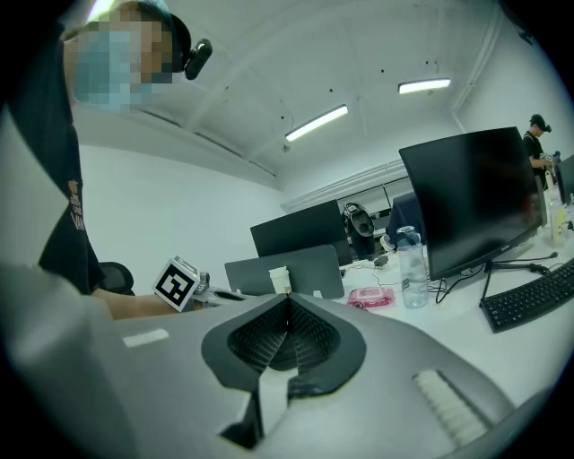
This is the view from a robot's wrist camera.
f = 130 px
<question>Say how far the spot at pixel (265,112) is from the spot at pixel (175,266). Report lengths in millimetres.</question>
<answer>2943</answer>
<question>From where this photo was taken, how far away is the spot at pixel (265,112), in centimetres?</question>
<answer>208.7</answer>
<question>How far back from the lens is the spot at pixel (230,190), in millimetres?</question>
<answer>2349</answer>
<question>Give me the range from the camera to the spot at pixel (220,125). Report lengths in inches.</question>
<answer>83.8</answer>
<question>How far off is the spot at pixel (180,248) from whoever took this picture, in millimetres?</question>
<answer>1394</answer>
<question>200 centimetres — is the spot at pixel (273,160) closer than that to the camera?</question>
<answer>no</answer>
